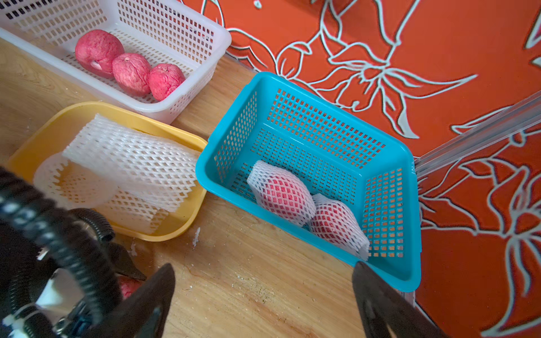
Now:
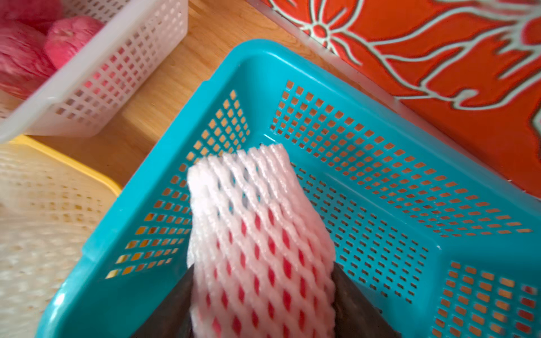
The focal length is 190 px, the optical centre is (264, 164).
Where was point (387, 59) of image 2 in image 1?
[317, 90]
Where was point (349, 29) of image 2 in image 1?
[296, 77]
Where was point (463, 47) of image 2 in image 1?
[347, 82]
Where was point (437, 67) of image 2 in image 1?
[340, 92]
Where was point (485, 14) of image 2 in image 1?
[350, 68]
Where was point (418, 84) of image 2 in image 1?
[335, 102]
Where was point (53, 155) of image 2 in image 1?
[165, 126]
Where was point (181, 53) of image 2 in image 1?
[207, 88]
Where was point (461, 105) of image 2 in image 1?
[355, 109]
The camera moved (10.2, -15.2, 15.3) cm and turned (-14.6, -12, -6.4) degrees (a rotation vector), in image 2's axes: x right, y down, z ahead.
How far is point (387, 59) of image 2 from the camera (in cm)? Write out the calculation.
Same point in image 1: (317, 90)
Lens distortion: small, but non-square pixels can throw off triangulation
Estimated depth ~ 27.3 cm
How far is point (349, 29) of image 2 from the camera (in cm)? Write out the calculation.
Same point in image 1: (296, 77)
Lens distortion: small, but non-square pixels can throw off triangulation
Estimated depth ~ 27.4 cm
